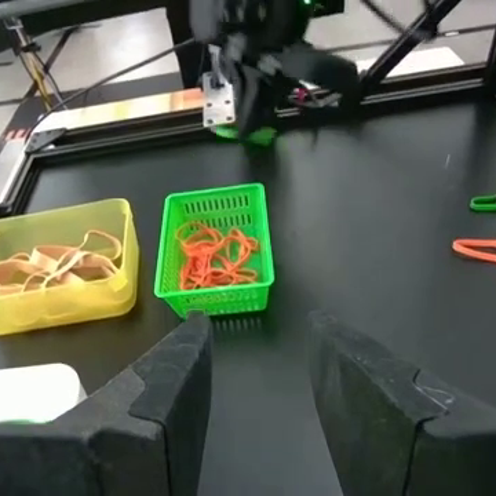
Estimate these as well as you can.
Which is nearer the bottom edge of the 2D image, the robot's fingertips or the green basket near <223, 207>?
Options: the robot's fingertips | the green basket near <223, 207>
the robot's fingertips

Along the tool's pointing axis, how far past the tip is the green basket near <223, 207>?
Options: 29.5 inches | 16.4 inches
16.4 inches

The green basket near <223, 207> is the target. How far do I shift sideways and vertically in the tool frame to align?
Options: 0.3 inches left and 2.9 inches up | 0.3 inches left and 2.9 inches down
0.3 inches left and 2.9 inches down

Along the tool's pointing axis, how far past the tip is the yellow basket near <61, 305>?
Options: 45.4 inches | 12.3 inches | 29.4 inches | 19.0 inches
12.3 inches

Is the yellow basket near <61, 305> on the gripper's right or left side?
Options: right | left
left

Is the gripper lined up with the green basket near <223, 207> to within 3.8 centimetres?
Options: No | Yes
No

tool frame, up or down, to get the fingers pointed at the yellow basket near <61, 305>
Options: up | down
down

